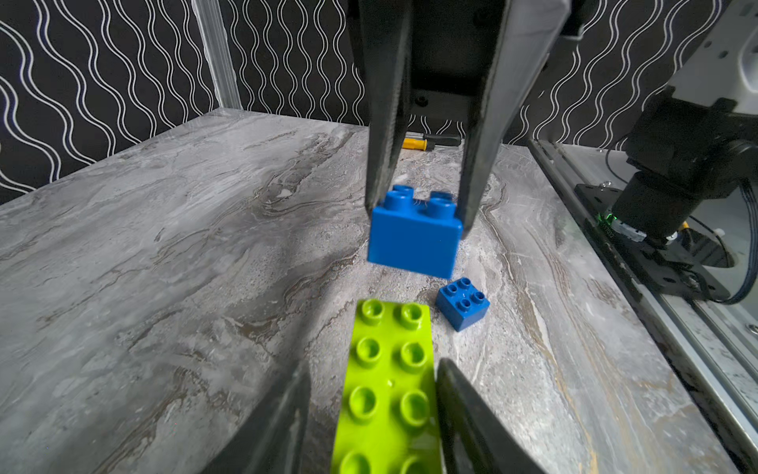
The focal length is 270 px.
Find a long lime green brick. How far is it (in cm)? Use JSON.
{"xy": [388, 427], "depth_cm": 7.6}
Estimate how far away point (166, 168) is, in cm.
40.8
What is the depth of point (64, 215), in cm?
30.8
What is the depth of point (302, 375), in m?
0.087
